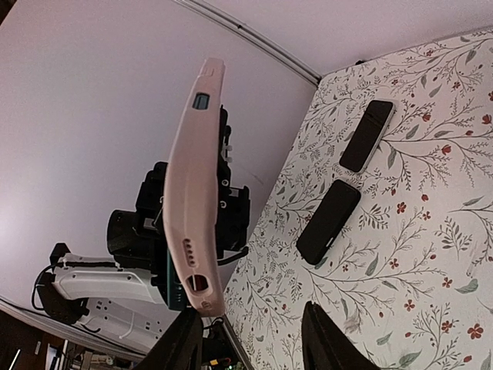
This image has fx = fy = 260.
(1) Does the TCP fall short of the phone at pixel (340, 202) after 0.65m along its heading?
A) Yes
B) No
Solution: B
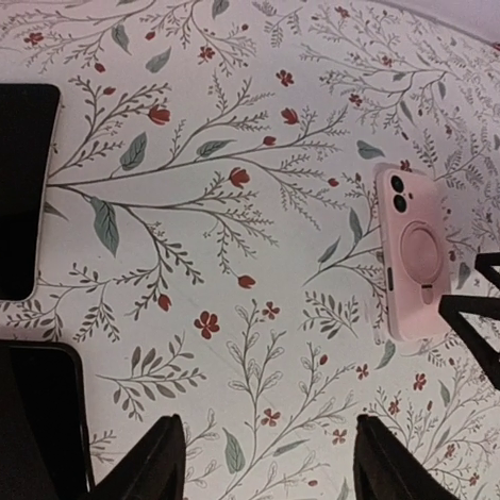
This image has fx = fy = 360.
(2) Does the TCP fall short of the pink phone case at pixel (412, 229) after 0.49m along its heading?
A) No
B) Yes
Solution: A
